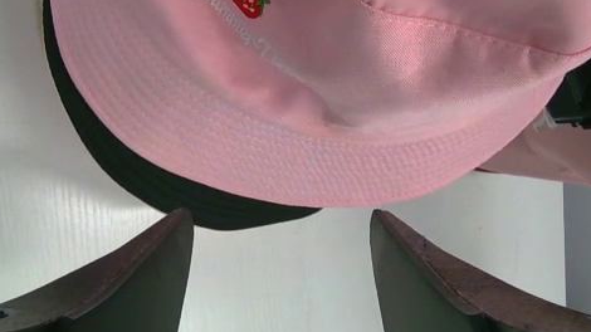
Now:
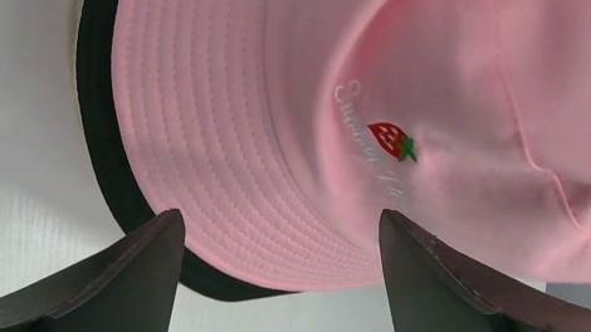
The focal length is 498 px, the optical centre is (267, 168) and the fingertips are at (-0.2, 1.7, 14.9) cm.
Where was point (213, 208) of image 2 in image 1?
[182, 141]
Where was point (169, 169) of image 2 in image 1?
[134, 123]
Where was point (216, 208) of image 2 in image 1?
[184, 140]
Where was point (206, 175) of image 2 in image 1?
[159, 118]
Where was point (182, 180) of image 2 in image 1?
[148, 129]
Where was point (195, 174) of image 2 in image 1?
[152, 120]
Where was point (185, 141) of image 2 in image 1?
[129, 98]
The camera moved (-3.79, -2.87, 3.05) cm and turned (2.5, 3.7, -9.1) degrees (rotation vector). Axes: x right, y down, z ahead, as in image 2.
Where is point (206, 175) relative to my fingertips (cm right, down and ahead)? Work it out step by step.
In image 1: (159, 118)
Lens distortion: small
Without the rotation = (159, 118) rotated by (-2.5, -3.7, 9.1) degrees = (133, 120)
Disparity in x = 133 - 206 = -73 px
Pixels from centre = 133 - 267 = -134 px
Depth = (focal length · move right - pixels from centre · move ahead) / disparity = (498 · (-3.79) - (-134) · 3.05) / (-73) = (-1887.42 - (-408.7)) / (-73) = -1478.72 / (-73) = 20.3 cm
Right of the camera = (x - centre x) · depth / focal length = (206 - 267) · 20.3 / 498 = -2.5 cm
Down from the camera = (y - centre y) · depth / focal length = (175 - 168) · 20.3 / 498 = 0.3 cm
From the fingertips = (right, down, depth) - fingertips = (-2.5, 0.3, 20.3) - (-0.2, 1.7, 14.9) = (-2.3, -1.4, 5.4) cm
Between the fingers? no
